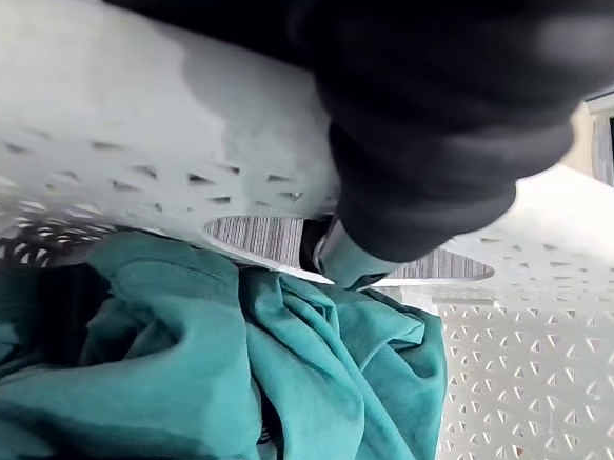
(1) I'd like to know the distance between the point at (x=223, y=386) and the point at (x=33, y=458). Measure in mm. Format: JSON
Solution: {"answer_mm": 58}
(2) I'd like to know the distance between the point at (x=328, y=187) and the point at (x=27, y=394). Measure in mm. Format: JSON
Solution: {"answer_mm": 110}
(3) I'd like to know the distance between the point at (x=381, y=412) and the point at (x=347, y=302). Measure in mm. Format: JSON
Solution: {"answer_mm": 53}
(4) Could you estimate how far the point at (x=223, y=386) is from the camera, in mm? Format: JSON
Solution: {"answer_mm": 103}
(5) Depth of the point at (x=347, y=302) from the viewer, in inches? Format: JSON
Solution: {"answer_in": 6.7}
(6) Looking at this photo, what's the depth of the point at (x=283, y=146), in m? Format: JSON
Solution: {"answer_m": 0.065}
